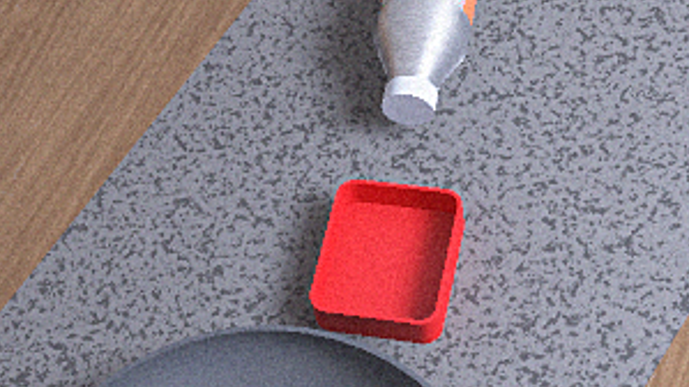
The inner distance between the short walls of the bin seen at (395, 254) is 8cm.
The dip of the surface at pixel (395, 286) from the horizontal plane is 0°.
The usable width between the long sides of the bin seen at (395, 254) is 7cm.
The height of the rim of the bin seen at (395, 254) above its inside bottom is 2cm.
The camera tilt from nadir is 34°.
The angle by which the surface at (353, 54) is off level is 0°.
